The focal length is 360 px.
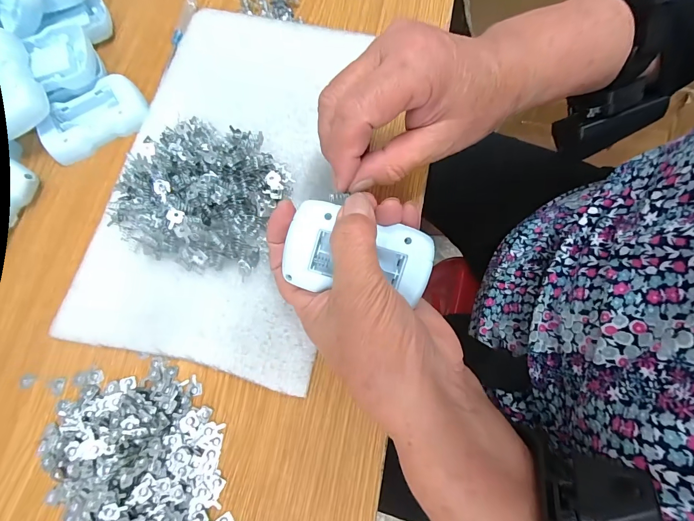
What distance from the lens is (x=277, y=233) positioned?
22.2cm

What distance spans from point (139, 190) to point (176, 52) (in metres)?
0.149

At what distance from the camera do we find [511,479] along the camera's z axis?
181mm

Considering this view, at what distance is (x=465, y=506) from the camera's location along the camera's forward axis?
0.171 meters

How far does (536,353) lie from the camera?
0.263m

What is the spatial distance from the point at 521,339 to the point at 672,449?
136 mm

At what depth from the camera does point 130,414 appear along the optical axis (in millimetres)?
232

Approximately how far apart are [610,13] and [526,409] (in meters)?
0.273

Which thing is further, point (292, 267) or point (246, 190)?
point (246, 190)

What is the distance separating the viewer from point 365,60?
0.189 meters

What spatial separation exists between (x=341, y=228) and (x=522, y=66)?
0.471ft

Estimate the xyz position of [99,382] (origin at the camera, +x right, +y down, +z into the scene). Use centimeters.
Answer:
(-17.2, 8.5, 24.9)

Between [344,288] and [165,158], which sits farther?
[165,158]

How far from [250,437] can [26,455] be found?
0.151 meters

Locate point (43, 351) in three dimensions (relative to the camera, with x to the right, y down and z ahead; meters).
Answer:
(-0.220, 0.066, 0.260)

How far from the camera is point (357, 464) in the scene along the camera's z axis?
0.232 m

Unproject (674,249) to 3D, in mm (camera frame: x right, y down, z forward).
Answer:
(174, -6, 190)

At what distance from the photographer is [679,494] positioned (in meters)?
0.158

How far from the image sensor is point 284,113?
0.311 meters

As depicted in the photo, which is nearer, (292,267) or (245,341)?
(292,267)

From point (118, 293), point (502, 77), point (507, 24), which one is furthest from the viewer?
point (118, 293)

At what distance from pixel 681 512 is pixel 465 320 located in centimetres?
28.4

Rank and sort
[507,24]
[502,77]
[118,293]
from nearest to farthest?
[502,77], [507,24], [118,293]
